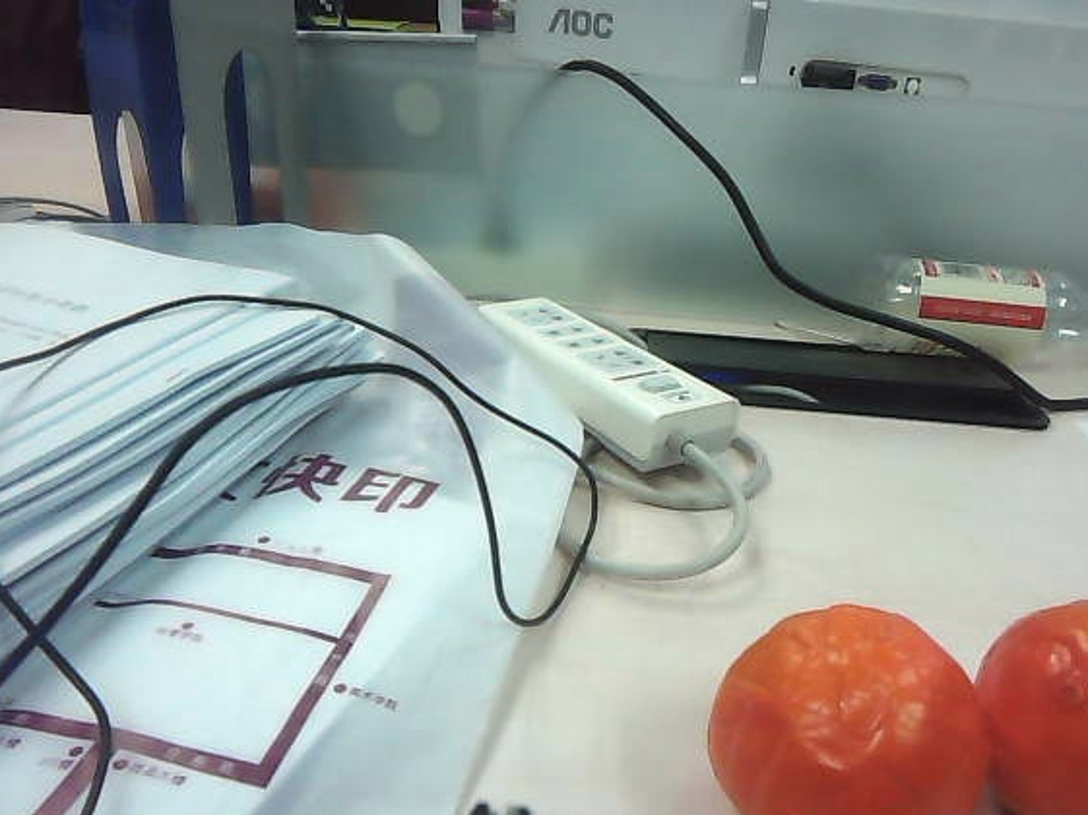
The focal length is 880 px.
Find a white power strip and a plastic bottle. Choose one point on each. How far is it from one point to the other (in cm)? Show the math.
White power strip: at (629, 396), depth ~ 44.6 cm
Plastic bottle: at (1017, 311), depth ~ 58.5 cm
Gap across the image ~ 27.1 cm
Depth gap = 58.5 - 44.6 = 13.9 cm
Total distance = sqrt(gap across the image**2 + depth gap**2) = sqrt(27.1**2 + 13.9**2) = 30.5 cm
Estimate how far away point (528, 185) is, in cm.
63.2
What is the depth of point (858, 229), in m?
0.635
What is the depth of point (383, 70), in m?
0.599
